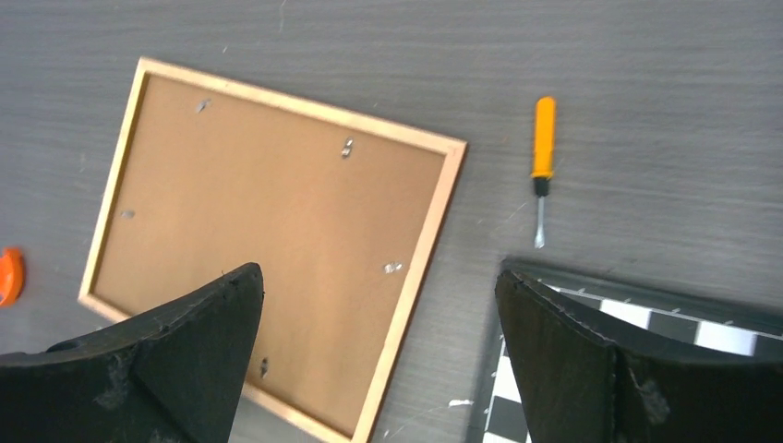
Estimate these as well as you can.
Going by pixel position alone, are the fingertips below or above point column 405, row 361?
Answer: above
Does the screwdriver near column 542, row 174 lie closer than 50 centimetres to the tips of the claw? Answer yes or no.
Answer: yes
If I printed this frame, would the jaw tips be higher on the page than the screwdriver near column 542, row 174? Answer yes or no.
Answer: no
